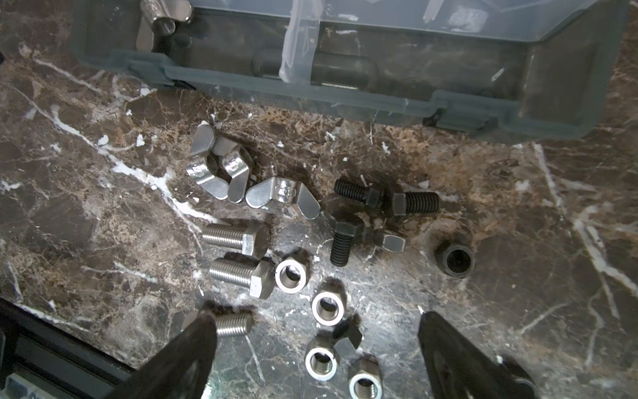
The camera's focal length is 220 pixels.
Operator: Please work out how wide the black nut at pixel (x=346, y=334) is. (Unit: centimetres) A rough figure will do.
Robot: Approximately 2 cm.
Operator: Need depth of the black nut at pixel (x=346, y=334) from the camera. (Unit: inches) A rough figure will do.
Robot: Somewhere near 6 in.
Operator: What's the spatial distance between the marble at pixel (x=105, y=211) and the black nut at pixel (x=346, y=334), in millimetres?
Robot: About 234 mm, straight-line.
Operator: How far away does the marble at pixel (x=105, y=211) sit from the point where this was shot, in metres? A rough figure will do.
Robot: I'd say 0.21 m.
